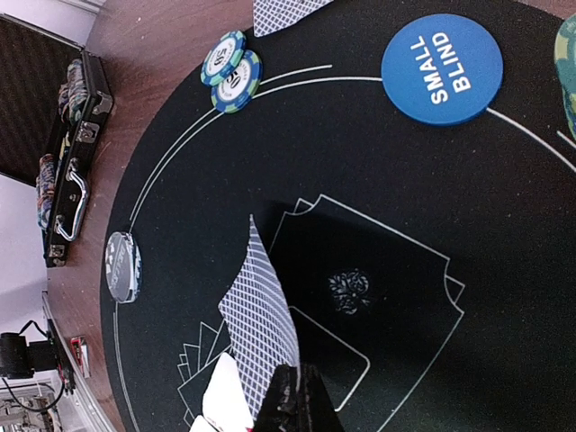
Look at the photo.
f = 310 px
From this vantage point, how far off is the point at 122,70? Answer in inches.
11.7 inches.

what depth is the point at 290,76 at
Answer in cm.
14.1 centimetres.

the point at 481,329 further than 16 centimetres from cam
No.

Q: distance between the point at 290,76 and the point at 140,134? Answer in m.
0.164 metres.

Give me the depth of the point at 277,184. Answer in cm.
14.1 centimetres.

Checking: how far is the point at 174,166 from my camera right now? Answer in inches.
7.7 inches.

